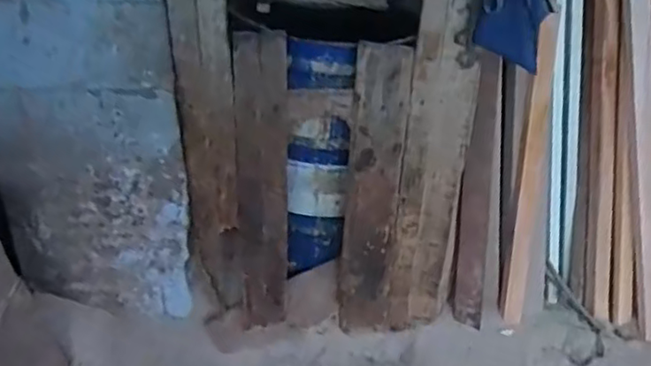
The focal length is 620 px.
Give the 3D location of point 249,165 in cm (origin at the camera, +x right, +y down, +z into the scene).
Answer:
(-18.4, -4.2, 151.7)

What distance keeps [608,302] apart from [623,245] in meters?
0.20

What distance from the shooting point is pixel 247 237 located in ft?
5.37

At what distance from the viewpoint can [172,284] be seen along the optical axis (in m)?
1.77

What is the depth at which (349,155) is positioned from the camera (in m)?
1.54

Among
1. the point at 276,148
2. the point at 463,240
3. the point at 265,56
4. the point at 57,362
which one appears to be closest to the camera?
the point at 265,56

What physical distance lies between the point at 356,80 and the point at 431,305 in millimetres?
809

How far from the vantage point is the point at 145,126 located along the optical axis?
145.7 cm

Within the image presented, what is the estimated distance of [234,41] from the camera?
1327 mm

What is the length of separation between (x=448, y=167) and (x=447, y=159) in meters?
0.03

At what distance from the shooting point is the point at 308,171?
162.6 cm

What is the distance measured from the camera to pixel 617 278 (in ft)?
6.64

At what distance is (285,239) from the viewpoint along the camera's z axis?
5.380 ft

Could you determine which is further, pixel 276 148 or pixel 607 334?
pixel 607 334

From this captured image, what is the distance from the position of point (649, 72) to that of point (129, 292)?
1.66 metres

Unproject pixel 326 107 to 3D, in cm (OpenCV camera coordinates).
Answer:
(0.3, -17.9, 147.0)

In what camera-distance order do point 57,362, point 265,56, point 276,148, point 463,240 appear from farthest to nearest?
point 463,240
point 57,362
point 276,148
point 265,56

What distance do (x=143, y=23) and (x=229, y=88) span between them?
226 millimetres

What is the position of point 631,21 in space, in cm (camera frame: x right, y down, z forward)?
(91.3, -48.1, 185.4)

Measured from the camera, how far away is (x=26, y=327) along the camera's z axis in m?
1.52

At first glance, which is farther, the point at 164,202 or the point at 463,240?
the point at 463,240

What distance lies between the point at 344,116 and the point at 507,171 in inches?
27.09

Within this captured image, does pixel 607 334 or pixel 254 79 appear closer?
pixel 254 79
